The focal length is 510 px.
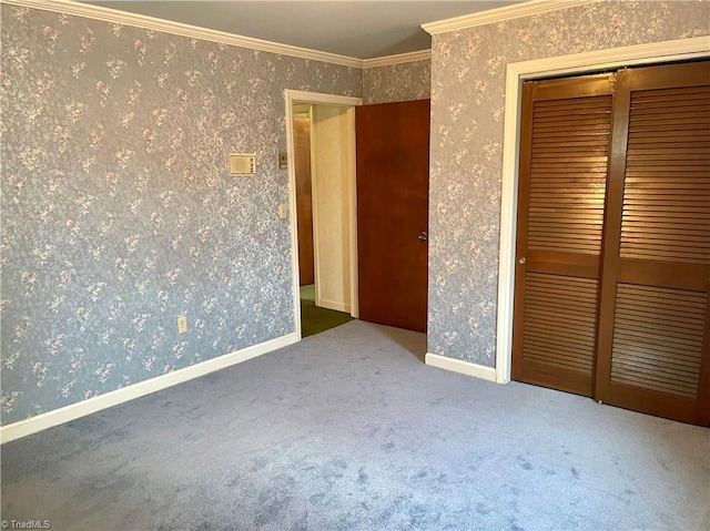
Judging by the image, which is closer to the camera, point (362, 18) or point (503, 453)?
point (503, 453)

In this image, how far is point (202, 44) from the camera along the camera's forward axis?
11.4 ft

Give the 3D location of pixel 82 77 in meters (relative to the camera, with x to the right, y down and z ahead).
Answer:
(-1.55, -1.08, 2.91)

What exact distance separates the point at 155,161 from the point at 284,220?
1.18 metres

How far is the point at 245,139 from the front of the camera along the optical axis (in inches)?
150

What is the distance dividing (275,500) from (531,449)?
1332 mm

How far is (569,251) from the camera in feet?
10.3

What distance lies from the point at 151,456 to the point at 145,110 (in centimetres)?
206

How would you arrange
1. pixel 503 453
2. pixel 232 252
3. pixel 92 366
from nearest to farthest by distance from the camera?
pixel 503 453
pixel 92 366
pixel 232 252

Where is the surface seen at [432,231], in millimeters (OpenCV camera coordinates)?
(549, -245, 3635)

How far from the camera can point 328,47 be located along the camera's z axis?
4.02 metres

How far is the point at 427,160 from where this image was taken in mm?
4258

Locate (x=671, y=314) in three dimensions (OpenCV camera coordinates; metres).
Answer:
(1.76, 0.27, 2.84)

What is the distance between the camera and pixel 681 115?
8.83 ft

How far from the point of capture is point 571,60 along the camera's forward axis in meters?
2.92

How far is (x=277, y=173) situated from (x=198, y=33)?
3.73ft

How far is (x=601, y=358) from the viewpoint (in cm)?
310

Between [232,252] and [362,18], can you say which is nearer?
[362,18]

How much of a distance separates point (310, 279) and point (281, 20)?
12.4 feet

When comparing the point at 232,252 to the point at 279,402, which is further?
the point at 232,252

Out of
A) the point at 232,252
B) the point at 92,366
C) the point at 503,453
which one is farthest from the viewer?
the point at 232,252

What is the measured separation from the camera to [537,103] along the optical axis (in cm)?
313

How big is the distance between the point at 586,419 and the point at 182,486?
2.22 meters
